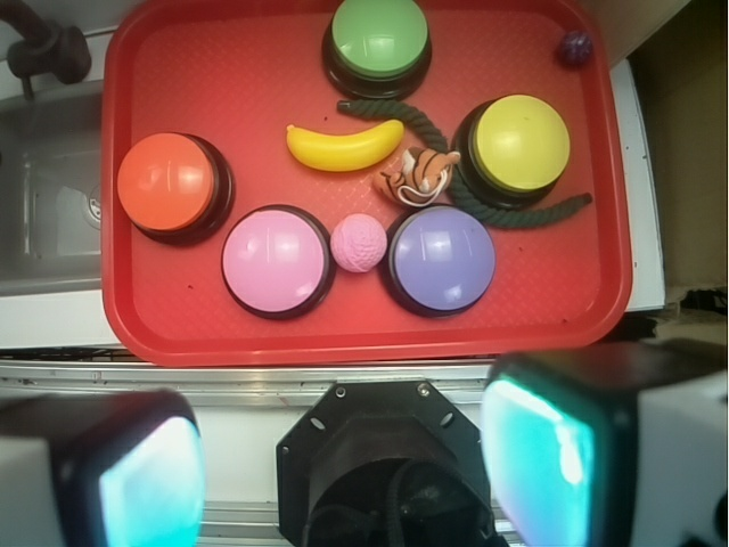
**The small orange plush tiger at <417, 174> and the red tray at <228, 91>: which of them is farther from the lens? Use a full sentence.**
As for the small orange plush tiger at <417, 174> and the red tray at <228, 91>, the farther away is the red tray.

**distance from camera to the orange button at <168, 182>, in cm? No need to be exact. Use a full sentence.**
Judging by eye, the orange button at <168, 182> is 26 centimeters from the camera.

**I'd like to know the distance between the orange button at <168, 182> and the red tray at <228, 91>. [cm] No need to be exact. Use a full sentence.**
The vector from the orange button at <168, 182> to the red tray at <228, 91> has a length of 10 centimeters.

